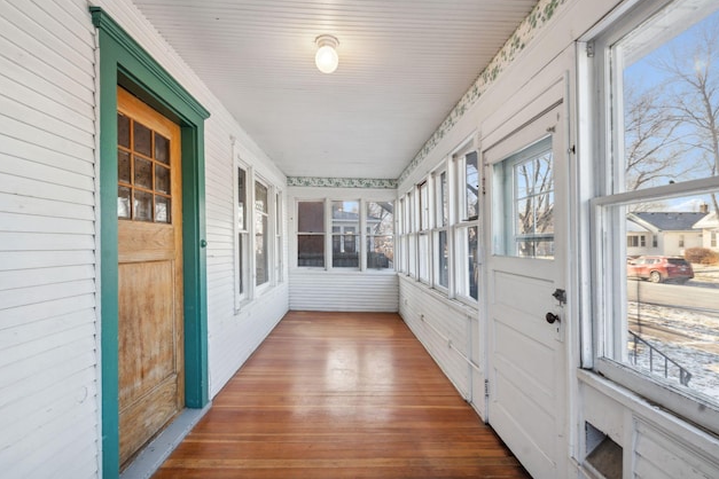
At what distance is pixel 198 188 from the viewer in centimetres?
240

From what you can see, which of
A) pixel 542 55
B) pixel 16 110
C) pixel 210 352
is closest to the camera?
pixel 16 110

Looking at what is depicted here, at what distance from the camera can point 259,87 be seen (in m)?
2.53

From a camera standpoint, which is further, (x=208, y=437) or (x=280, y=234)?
(x=280, y=234)

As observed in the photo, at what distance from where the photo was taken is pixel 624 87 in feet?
4.13

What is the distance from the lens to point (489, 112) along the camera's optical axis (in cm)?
223

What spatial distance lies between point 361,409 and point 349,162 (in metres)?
3.50

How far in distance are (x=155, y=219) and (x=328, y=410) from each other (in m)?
1.92

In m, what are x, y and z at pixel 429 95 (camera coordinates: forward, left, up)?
(2.69, -0.60, 1.24)

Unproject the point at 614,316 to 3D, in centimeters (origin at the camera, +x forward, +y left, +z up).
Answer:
(133, -108, -33)

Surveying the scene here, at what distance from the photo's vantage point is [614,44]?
1.29 metres

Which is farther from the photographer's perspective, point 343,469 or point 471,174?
point 471,174

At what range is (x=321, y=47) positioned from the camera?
191cm

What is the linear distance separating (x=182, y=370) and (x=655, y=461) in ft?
8.89

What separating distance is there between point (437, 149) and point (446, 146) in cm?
32

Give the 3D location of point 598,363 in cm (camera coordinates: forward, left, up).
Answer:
(135, -103, -53)

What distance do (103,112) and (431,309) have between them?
338 cm

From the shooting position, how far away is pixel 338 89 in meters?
2.55

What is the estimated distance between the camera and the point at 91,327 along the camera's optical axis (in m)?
1.38

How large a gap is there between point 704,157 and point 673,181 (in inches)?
4.1

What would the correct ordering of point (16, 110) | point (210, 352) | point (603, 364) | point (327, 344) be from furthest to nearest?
point (327, 344)
point (210, 352)
point (603, 364)
point (16, 110)

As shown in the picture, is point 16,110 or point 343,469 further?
point 343,469

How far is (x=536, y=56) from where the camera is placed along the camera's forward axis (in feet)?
5.52
